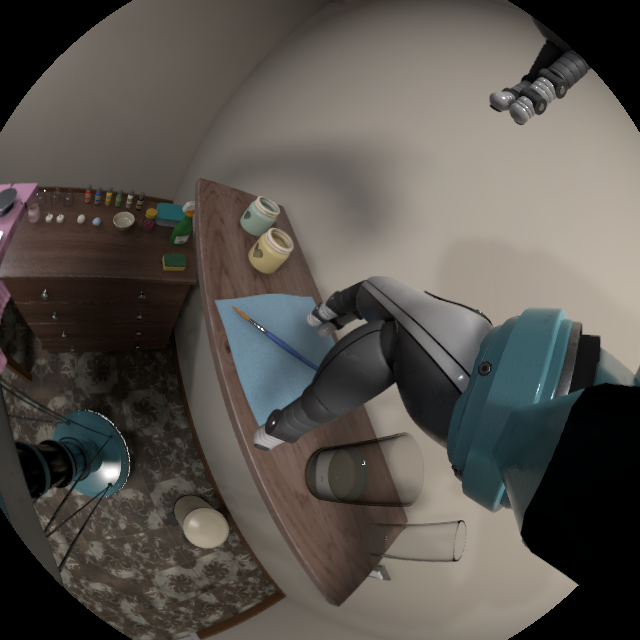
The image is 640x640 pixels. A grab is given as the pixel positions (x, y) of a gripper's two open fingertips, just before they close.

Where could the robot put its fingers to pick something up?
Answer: [[253, 235], [288, 265]]

